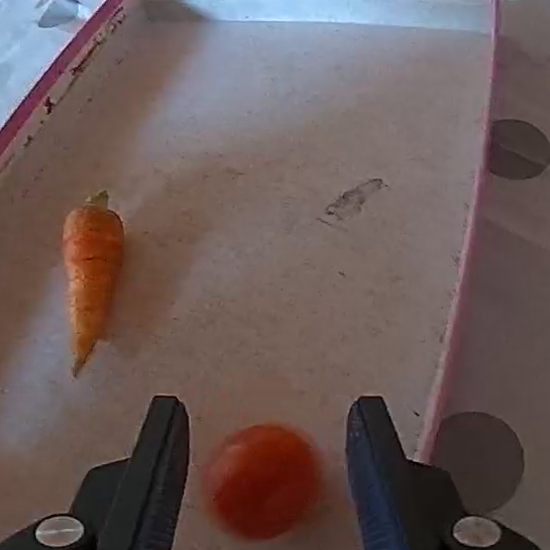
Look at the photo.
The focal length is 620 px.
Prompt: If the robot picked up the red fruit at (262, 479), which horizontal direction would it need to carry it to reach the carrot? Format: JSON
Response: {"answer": "left"}

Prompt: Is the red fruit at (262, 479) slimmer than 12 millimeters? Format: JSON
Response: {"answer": false}

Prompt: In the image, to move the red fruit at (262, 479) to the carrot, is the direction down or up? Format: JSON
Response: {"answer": "up"}

